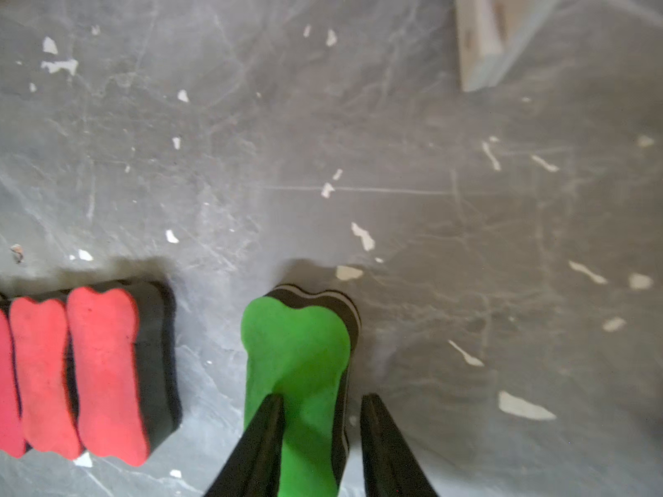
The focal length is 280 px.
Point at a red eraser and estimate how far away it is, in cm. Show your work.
Pixel: (40, 332)
Endpoints: (36, 302), (54, 451)
Apparent span = sqrt((54 - 36)^2 + (451 - 302)^2) = 150 px
True span ≈ 6.7 cm
Depth = focal length * true span / apparent span = 280 * 6.7 / 150 = 12.5 cm
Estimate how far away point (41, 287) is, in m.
0.152
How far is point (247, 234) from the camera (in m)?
0.116
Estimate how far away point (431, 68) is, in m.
0.092
